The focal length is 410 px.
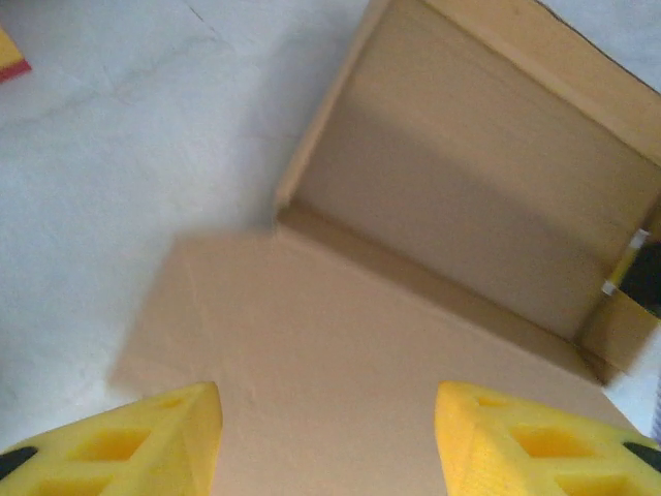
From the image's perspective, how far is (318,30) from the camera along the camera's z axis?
0.27 metres

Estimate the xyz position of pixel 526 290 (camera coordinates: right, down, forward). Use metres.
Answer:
(0.168, 0.035, 0.336)

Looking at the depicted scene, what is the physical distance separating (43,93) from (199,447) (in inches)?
8.55

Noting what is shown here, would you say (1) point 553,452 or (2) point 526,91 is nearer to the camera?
(1) point 553,452

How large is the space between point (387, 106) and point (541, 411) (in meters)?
0.26

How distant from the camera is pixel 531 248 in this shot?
0.33 meters

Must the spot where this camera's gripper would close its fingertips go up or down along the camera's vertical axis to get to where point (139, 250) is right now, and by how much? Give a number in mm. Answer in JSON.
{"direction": "up", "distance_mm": 34}

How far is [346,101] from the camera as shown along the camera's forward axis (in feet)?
0.93

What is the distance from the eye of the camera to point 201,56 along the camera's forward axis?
0.792ft

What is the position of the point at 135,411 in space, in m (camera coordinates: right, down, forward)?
(-0.035, 0.030, 0.075)

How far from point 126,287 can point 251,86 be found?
0.477 feet

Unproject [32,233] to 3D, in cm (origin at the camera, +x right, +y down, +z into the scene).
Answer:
(-15.7, -0.9, 21.6)

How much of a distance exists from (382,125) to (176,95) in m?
0.14

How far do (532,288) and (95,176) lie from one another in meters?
0.33

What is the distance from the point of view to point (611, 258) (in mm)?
338

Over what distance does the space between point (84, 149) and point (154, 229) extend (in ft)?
0.19

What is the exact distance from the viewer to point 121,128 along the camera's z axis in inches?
8.97

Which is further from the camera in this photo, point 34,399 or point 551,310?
point 551,310

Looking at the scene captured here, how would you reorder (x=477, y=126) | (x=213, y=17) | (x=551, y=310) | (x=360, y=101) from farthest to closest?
(x=551, y=310) → (x=477, y=126) → (x=360, y=101) → (x=213, y=17)

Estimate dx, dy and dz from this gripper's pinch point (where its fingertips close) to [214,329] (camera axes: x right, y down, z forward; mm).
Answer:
(-71, 16, 165)

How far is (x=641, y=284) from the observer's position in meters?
0.28

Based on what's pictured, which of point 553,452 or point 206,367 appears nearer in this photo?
point 553,452

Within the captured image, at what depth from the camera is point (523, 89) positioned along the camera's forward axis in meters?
0.30

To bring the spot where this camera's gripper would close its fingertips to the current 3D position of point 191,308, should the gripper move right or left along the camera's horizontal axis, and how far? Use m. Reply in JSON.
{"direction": "left", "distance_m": 0.085}

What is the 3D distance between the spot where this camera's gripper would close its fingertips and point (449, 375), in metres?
0.22

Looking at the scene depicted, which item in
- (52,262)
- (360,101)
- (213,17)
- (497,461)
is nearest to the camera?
(497,461)

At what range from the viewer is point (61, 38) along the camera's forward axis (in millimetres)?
211
